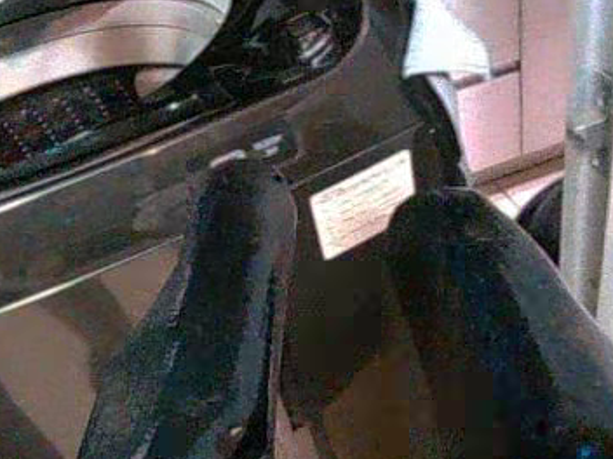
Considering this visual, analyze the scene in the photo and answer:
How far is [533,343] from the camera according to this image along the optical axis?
0.218 ft

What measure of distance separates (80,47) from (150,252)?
17.24 inches

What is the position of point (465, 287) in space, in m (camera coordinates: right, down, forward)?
(0.017, 0.006, 0.076)

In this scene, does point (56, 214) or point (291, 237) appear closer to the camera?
point (291, 237)

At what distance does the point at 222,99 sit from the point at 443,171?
132mm

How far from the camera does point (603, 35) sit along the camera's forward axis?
12.09 inches

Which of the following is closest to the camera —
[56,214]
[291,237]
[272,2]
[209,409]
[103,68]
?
[209,409]

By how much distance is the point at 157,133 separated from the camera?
12.65 inches

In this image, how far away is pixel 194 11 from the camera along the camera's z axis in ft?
2.056

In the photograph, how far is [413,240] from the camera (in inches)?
3.58

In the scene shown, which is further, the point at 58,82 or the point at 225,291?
the point at 58,82

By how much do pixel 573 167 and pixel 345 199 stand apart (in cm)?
11.6

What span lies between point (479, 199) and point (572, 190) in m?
0.296

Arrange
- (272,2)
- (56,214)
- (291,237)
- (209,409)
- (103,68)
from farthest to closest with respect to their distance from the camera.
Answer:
(103,68)
(272,2)
(56,214)
(291,237)
(209,409)

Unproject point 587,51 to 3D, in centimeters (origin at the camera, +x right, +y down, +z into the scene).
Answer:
(12.9, -8.2, 32.0)

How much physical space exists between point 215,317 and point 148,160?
10.27 inches

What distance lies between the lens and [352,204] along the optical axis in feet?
1.216

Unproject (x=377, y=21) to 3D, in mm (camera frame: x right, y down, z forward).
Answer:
(37, -109, 362)

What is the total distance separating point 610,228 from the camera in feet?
1.146

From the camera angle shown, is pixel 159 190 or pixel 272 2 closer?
pixel 159 190

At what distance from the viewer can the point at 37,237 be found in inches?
12.57

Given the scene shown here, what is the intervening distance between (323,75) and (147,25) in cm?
39.7

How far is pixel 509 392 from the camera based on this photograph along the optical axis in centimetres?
6.5
